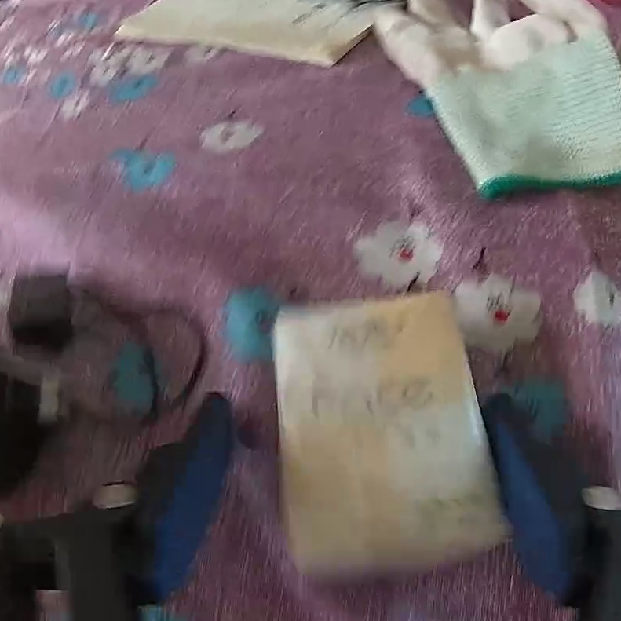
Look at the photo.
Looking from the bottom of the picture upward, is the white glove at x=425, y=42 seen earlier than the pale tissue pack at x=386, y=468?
no

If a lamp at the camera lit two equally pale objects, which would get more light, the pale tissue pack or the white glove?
the pale tissue pack

